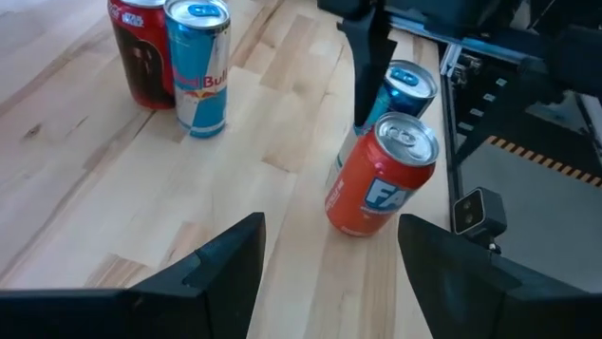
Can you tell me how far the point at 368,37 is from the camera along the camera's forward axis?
209 mm

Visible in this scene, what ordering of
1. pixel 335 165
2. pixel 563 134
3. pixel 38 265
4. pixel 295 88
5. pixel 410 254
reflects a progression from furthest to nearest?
pixel 563 134 > pixel 295 88 > pixel 335 165 > pixel 38 265 > pixel 410 254

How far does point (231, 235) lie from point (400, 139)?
183mm

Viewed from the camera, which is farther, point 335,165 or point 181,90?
point 335,165

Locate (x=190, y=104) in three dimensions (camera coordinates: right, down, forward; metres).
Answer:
(-0.109, -0.063, 0.304)

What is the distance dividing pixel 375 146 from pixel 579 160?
2.41 meters

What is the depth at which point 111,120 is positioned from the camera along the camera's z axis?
0.33 m

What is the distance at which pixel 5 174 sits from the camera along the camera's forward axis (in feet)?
0.89

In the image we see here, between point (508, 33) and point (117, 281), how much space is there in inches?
12.80

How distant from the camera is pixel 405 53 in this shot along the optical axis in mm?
562

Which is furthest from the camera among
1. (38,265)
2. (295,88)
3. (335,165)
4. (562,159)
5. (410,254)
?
(562,159)

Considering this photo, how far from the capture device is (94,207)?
272mm

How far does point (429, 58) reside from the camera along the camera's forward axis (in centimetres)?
57.3

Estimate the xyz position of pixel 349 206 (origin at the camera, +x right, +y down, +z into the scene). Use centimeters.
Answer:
(4.4, 3.3, 27.5)

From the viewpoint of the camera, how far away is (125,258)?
0.833ft

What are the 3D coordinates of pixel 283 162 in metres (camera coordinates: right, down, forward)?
(-0.020, -0.007, 0.350)

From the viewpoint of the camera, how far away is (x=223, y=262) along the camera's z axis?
6.8 centimetres

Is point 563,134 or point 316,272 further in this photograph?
point 563,134

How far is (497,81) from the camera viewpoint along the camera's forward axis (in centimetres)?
62.9

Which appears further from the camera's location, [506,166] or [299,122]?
[506,166]

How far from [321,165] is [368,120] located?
9.4 centimetres

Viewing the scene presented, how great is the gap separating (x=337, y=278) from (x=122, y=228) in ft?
0.65

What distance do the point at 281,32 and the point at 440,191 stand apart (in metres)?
0.35
